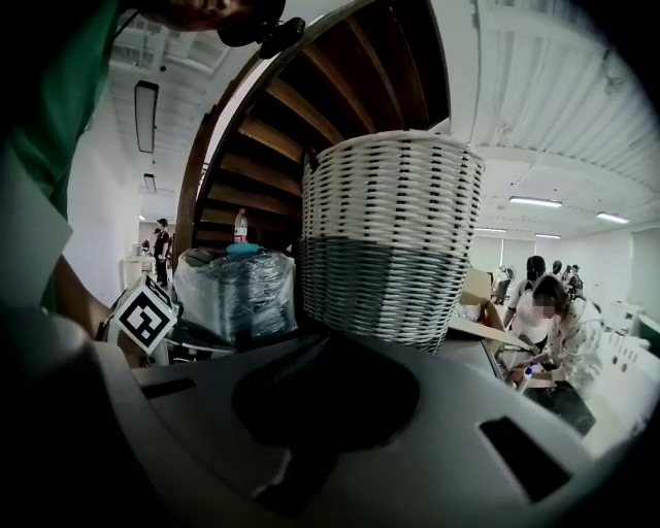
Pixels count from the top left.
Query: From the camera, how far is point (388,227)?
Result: Roughly 18.5 centimetres
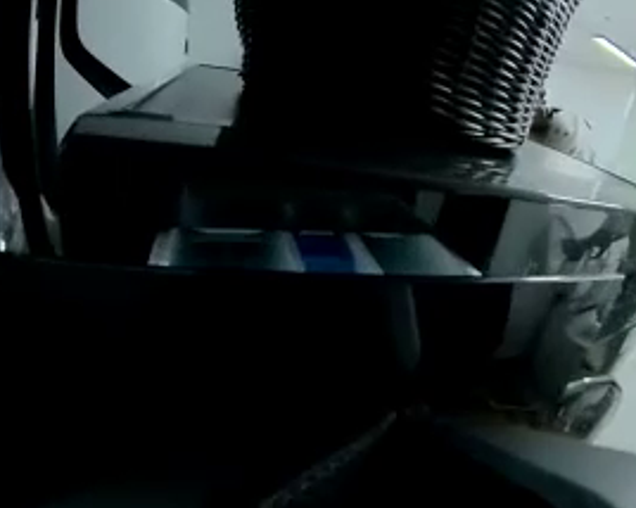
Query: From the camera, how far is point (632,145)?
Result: Roughly 468.3 centimetres
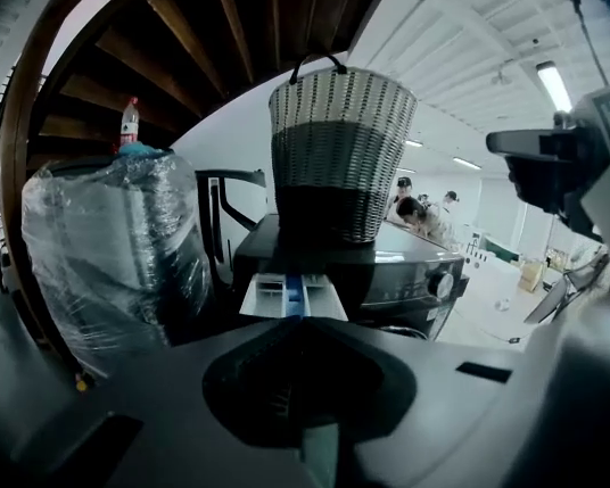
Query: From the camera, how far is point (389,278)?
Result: Roughly 35.0 centimetres
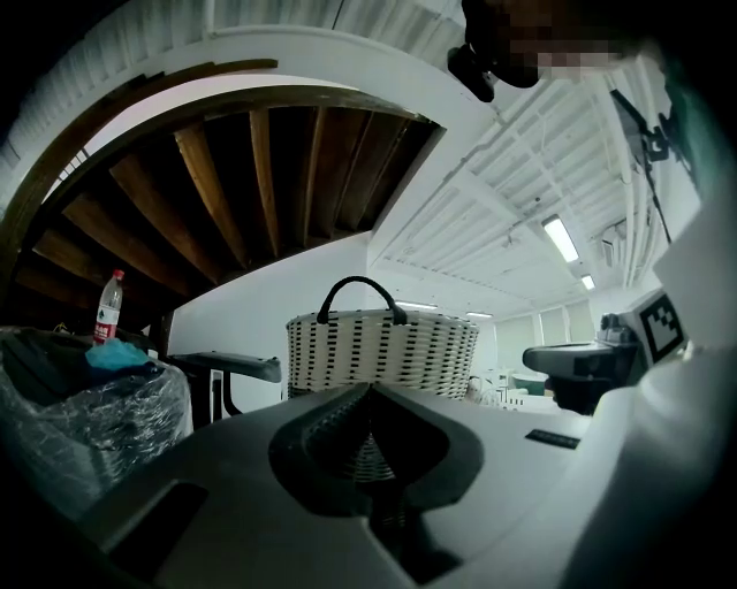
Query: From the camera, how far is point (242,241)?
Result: Roughly 114.2 centimetres
